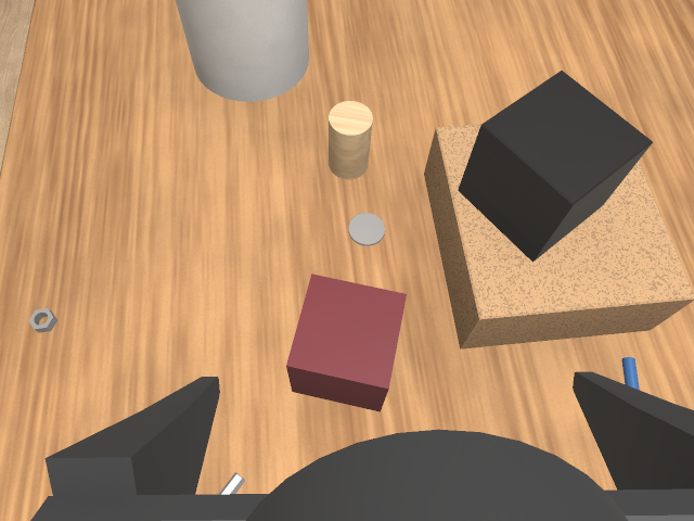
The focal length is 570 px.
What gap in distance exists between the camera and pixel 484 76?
13.67 inches

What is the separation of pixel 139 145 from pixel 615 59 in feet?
0.958

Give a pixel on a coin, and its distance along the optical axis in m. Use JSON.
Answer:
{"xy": [367, 229], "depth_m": 0.294}

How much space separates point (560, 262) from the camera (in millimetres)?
246

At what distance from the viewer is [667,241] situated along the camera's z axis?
25.2 cm

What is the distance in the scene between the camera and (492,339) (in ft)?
0.851

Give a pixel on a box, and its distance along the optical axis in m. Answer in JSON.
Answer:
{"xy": [568, 280], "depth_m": 0.242}

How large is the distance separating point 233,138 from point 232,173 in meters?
0.024

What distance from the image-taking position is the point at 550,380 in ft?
0.863

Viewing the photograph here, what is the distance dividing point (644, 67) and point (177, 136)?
0.938ft

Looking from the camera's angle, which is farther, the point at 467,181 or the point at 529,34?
the point at 529,34

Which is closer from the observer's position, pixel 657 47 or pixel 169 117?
pixel 169 117

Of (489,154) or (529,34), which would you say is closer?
(489,154)

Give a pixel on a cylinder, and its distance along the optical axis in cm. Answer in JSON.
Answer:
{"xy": [349, 139], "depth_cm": 28.0}

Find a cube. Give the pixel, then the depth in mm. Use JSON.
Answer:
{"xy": [346, 342], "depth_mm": 226}

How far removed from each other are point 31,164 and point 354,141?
17.6cm

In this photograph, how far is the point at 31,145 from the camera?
0.314 meters

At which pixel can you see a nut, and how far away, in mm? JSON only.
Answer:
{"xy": [40, 315], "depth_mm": 267}

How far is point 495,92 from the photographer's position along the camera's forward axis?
34.2 cm

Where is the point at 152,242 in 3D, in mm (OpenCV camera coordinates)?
(-98, -9, 289)

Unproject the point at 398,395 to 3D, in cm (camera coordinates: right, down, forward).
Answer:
(2.3, 6.1, 25.8)

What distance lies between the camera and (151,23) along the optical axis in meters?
0.359
